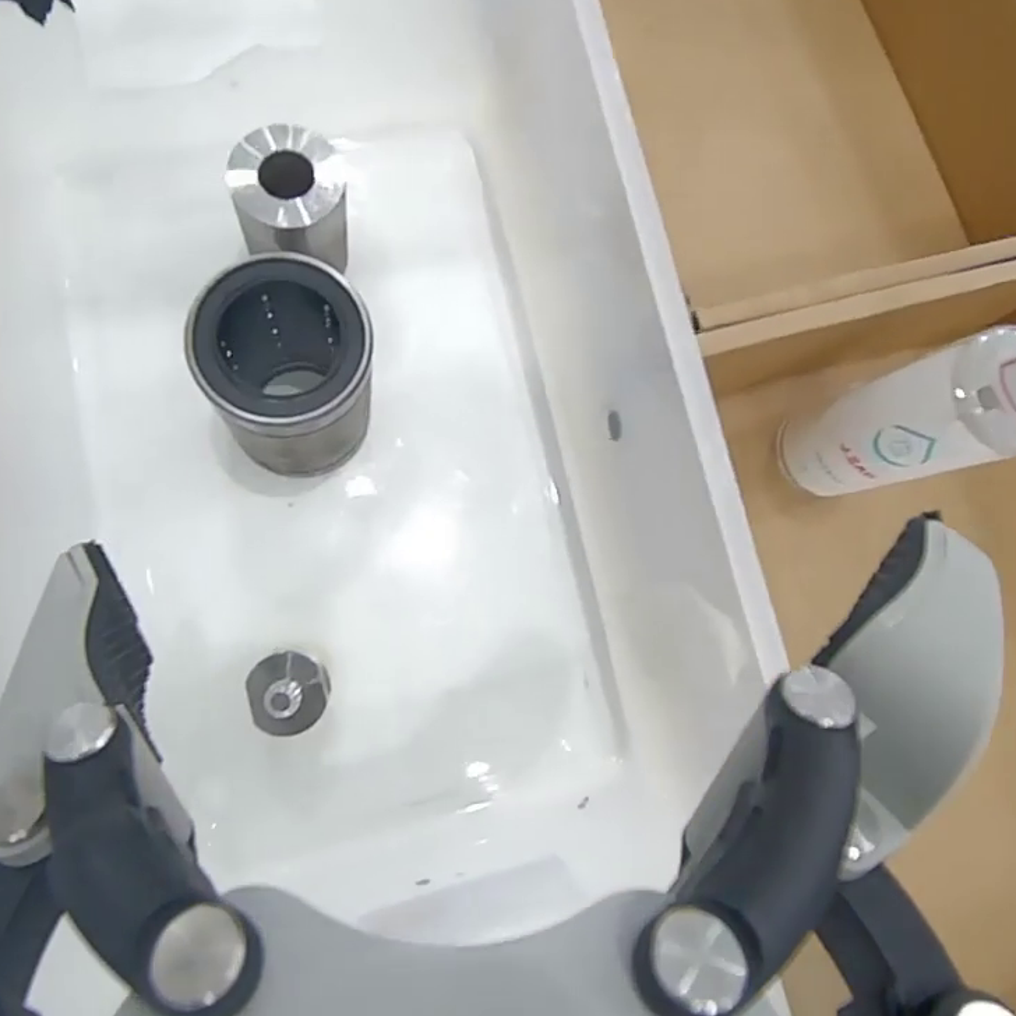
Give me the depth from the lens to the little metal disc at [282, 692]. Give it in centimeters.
The little metal disc at [282, 692] has a depth from the camera of 19.3 cm.

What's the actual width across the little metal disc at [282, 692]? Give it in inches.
In reality, the little metal disc at [282, 692] is 0.9 in wide.

